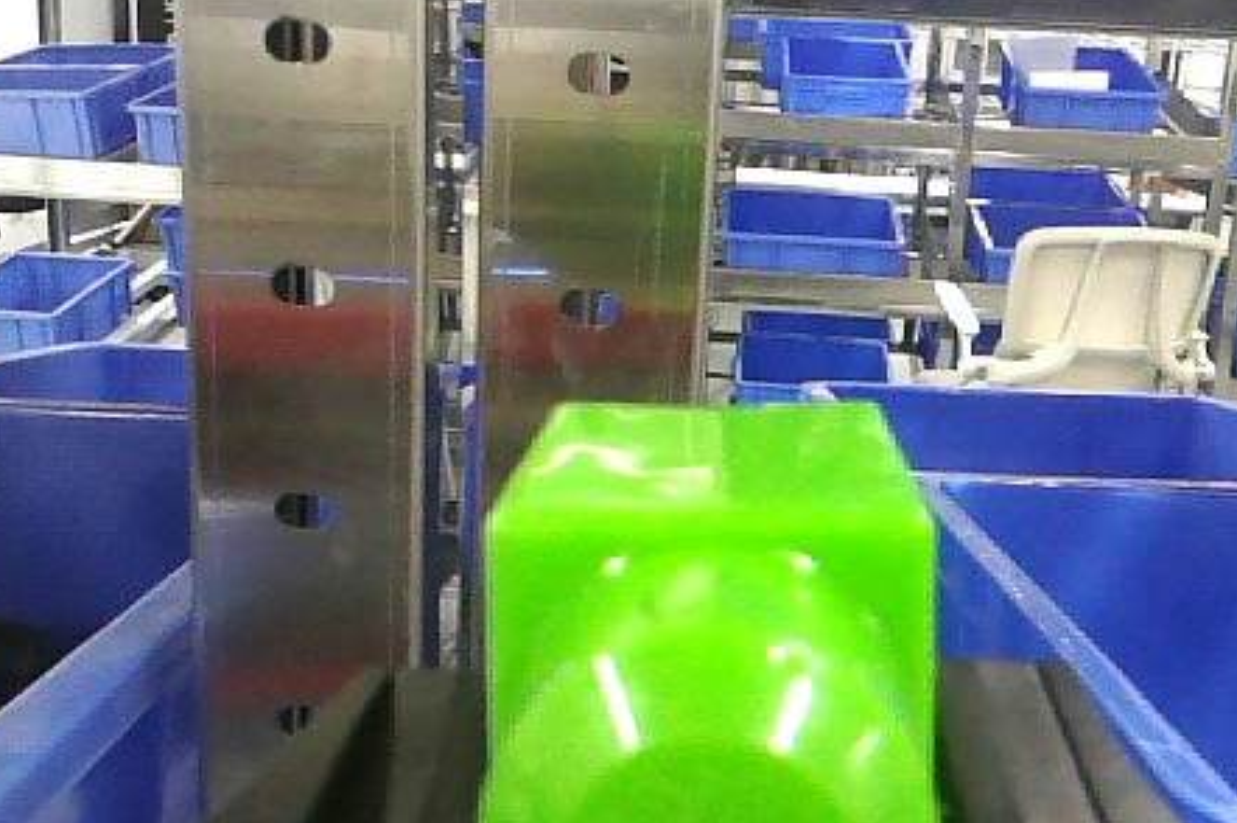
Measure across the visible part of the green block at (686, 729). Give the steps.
Physical size ~ 3.0 cm
Opposite edges: (489, 732), (934, 727)
Apparent size = sqrt((934 - 489)**2 + (732 - 727)**2) = 445 px
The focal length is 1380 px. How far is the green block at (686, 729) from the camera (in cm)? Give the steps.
Distance = focal length * physical size / apparent size = 1380 * 3.0 / 445 = 9.3 cm
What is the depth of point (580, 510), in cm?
9.6
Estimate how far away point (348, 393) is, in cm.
27.2
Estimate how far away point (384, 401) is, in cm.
27.3
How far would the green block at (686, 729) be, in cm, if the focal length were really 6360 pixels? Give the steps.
Distance = focal length * physical size / apparent size = 6360 * 3.0 / 445 = 42.9 cm
